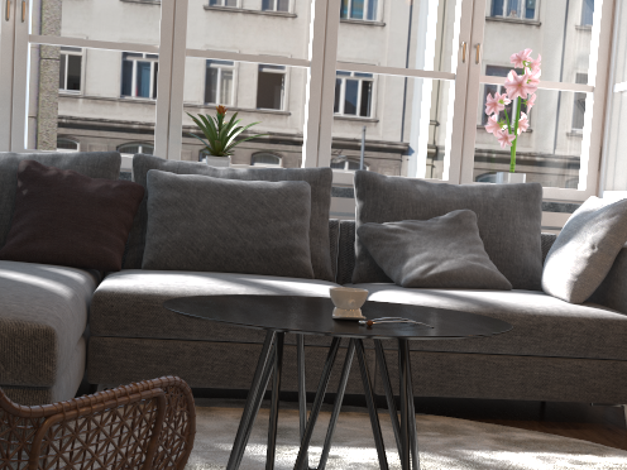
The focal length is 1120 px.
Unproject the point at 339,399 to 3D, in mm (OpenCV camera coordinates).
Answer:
(68, 435, 2926)

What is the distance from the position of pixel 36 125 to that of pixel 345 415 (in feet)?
191

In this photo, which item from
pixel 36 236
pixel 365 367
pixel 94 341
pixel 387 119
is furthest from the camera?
pixel 387 119

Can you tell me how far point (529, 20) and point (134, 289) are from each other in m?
52.7

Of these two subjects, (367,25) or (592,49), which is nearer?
(592,49)

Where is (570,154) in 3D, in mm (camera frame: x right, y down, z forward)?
(12322, -3828, 53562)

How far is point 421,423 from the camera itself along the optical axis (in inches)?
148

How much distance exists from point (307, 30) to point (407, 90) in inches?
239

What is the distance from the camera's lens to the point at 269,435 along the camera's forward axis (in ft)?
8.41

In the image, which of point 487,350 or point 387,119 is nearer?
point 487,350

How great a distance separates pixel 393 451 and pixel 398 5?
184 ft

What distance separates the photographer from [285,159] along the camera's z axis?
2329 inches

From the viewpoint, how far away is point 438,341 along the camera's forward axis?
12.4ft

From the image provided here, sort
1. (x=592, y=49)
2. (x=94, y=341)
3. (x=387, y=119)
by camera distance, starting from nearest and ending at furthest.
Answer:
(x=94, y=341) < (x=592, y=49) < (x=387, y=119)

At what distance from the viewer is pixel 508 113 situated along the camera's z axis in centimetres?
5440

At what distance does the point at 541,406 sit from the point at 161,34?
7.76 ft

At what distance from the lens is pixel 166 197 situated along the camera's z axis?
14.4 ft

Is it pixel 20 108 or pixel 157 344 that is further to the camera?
pixel 20 108

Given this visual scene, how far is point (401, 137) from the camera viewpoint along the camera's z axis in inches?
2280

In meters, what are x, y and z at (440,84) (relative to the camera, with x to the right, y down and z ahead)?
(6.23, -7.36, 55.26)

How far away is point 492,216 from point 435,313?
189 cm

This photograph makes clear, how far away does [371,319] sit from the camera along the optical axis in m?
2.62

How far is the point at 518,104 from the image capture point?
17.0 feet
